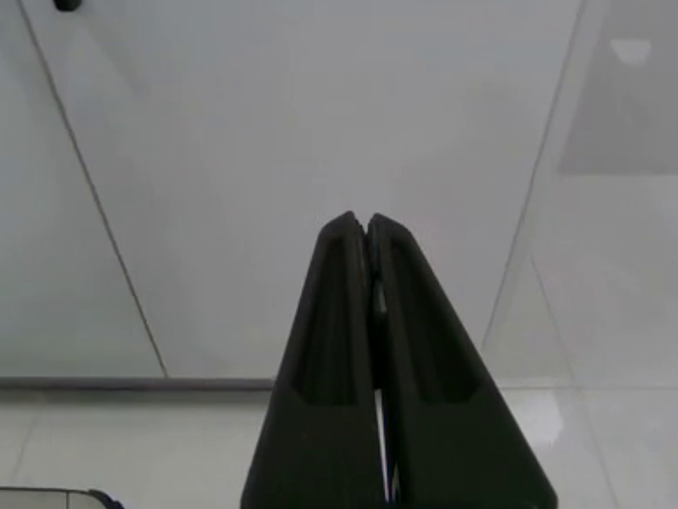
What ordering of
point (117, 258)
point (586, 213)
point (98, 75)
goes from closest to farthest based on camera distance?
1. point (98, 75)
2. point (117, 258)
3. point (586, 213)

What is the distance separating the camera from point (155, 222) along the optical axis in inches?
21.44

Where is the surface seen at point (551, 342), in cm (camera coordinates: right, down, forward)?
(32.4, 13.5, 88.5)

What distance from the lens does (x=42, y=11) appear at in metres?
0.40

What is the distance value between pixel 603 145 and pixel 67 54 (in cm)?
110.3

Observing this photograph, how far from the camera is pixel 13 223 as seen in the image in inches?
21.61

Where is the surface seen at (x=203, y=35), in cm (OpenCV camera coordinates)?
(-10.0, -16.0, 41.2)

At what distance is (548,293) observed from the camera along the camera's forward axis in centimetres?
94.6

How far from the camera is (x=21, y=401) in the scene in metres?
0.82

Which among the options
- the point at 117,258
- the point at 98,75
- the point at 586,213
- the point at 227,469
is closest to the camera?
the point at 98,75

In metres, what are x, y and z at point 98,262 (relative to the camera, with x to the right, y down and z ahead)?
(-0.252, 0.009, 0.590)

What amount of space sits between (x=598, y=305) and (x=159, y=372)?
26.81 inches

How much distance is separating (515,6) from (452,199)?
0.17 m

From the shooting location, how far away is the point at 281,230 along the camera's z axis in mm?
550

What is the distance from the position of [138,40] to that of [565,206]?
34.67 inches

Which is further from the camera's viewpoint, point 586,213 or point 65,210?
point 586,213

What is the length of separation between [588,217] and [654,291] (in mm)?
184

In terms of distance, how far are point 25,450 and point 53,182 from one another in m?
0.46

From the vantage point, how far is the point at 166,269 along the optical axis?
1.938 ft

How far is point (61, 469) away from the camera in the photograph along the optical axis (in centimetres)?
75.6

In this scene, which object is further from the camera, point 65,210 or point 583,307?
point 583,307

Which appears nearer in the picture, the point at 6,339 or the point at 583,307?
the point at 6,339

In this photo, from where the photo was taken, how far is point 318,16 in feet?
1.32
